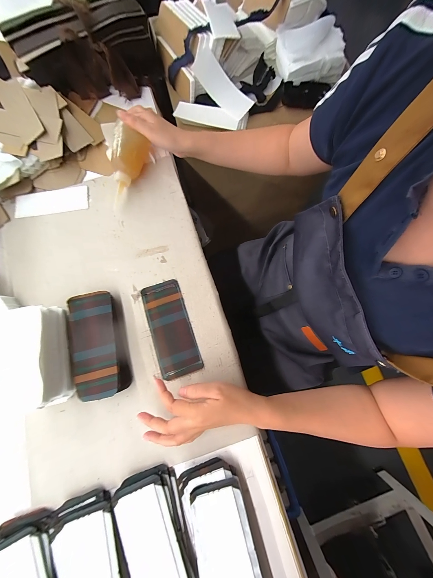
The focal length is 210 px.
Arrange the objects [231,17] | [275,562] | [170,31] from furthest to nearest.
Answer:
[231,17]
[170,31]
[275,562]

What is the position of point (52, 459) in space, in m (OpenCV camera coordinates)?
(-0.263, 0.271, 0.328)

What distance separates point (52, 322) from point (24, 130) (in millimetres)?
399

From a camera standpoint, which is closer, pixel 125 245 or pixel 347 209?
pixel 347 209

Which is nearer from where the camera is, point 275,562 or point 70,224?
point 275,562

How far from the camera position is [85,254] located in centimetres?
39.8

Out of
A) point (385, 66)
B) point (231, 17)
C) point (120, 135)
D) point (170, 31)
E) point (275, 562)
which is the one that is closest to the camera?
point (385, 66)

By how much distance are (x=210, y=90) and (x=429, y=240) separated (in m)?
0.523

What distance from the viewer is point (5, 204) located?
1.375ft

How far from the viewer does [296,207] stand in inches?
32.07

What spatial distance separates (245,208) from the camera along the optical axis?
30.07 inches

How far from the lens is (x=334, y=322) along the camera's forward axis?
11.74 inches

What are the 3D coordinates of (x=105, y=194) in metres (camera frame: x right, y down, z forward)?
(-0.231, -0.196, 0.427)

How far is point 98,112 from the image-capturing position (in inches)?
18.57

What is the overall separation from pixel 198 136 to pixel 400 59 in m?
0.310

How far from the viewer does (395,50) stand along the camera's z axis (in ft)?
0.577

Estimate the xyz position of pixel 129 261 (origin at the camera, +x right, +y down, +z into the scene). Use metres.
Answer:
(-0.167, -0.053, 0.394)

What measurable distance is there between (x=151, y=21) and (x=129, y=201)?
0.583 metres

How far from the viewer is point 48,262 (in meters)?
0.398

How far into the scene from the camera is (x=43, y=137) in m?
0.412

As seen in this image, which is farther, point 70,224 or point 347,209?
point 70,224

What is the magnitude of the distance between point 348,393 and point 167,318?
321mm

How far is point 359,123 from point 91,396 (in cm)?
49.7
